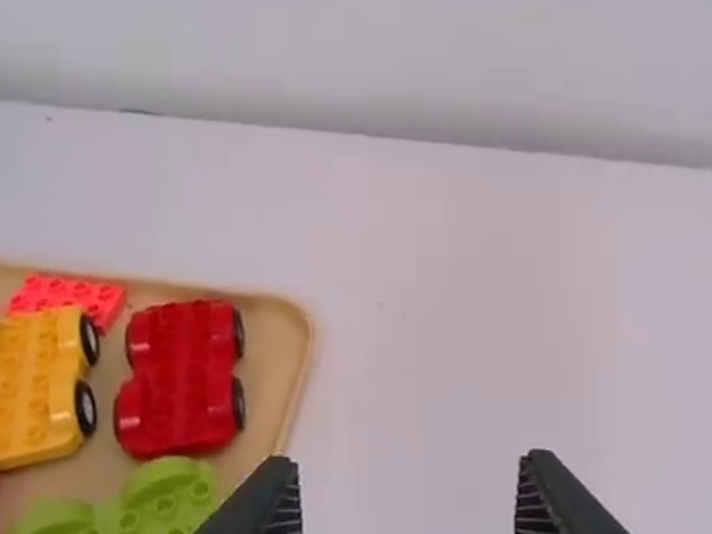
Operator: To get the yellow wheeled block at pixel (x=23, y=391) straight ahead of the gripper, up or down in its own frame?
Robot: down
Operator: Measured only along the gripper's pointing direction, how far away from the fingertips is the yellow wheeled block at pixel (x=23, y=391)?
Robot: 205 mm
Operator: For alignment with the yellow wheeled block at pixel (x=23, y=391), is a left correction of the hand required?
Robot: yep
